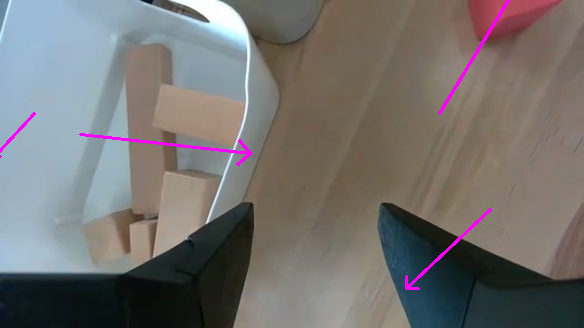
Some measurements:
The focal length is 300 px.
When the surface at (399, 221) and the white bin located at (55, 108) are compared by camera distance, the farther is the white bin located at (55, 108).
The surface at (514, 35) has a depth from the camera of 0.18 meters.
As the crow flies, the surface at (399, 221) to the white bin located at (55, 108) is 0.23 meters.
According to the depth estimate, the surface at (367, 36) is 0.19 meters from the camera.
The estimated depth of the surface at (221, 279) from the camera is 0.07 meters.
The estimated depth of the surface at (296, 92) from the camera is 0.21 meters.
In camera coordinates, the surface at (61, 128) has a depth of 0.21 meters.
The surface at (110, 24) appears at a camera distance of 0.20 meters.
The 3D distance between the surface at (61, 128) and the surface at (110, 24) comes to 0.08 meters.
